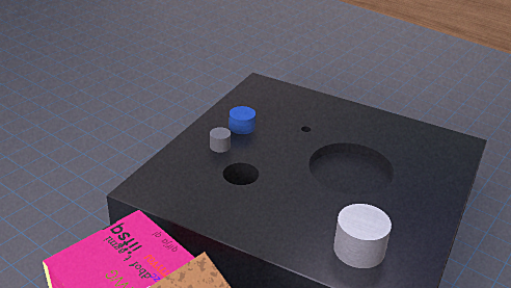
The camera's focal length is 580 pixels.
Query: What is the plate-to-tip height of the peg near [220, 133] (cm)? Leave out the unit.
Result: 1.0
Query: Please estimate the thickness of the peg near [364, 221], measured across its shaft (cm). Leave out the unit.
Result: 2.6
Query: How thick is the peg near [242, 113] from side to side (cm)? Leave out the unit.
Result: 1.7
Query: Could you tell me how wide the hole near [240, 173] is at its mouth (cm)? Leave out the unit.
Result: 2.2
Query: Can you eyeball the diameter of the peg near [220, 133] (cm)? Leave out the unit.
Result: 1.3
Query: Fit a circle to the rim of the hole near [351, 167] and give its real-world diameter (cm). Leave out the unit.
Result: 5.2
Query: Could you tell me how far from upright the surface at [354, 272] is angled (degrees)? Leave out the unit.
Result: 88
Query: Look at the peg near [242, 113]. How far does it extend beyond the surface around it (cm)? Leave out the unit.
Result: 1.1
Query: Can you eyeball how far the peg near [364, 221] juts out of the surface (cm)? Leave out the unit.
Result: 1.9
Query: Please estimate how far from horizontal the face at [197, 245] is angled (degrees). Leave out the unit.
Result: 90
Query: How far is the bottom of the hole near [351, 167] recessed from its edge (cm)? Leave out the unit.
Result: 0.8
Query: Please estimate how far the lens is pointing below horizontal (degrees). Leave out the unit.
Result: 35
